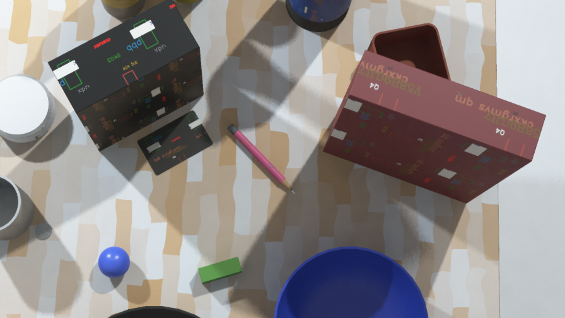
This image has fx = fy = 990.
Of the pen at x=259, y=156 and the box at x=132, y=74, which sits deeper in the scene?

pen

what depth is the block at x=220, y=270 at
In m, please. No need to be exact. Leave out the unit.

1.3

Can you tell how far the coin at x=43, y=231 is from the camera? In m, please. No need to be exact. Leave out the unit.

1.3

